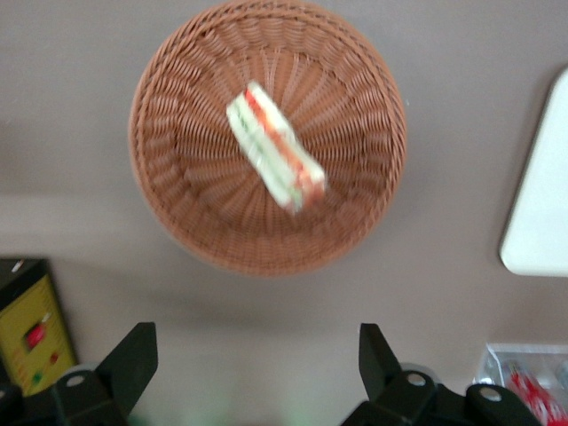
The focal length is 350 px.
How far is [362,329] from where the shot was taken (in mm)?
136

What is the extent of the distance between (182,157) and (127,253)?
0.548 ft

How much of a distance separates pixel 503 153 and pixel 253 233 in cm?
32.2

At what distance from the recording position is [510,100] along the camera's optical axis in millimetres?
392

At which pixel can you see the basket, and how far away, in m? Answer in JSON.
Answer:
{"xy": [178, 213], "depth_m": 0.406}

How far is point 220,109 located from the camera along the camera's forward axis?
38.9 cm

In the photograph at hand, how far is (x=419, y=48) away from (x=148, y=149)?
31.5cm

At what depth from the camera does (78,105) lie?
0.400 metres

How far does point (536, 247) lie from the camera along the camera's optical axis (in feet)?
1.497

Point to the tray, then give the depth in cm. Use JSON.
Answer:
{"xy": [542, 223], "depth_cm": 44.4}

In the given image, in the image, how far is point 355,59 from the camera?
1.111 ft

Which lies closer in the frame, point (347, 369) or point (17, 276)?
point (17, 276)

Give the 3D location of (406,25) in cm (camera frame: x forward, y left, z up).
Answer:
(36.5, -12.8, 20.5)

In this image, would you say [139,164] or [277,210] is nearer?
[139,164]

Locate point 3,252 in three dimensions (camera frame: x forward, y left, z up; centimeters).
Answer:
(47.5, 39.2, -4.8)

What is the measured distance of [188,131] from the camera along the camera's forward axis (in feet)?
1.308

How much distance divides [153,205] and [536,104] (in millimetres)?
450

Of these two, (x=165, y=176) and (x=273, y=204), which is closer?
(x=165, y=176)

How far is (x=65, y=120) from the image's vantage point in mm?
407

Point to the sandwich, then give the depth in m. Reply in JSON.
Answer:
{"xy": [275, 146], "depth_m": 0.321}
